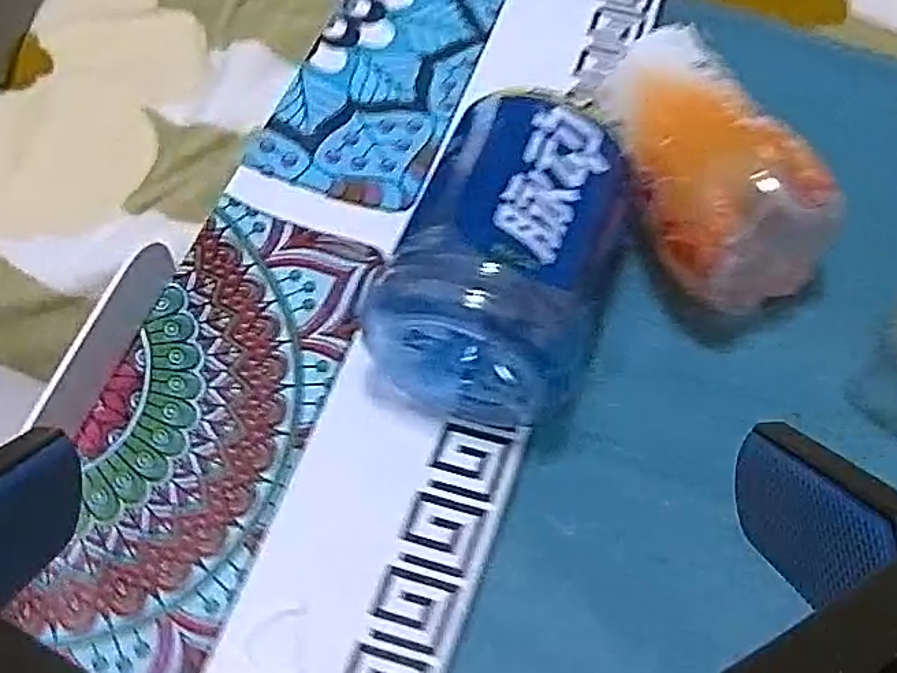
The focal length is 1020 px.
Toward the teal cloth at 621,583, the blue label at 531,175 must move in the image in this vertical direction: down.
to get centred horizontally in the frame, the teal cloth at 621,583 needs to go left.
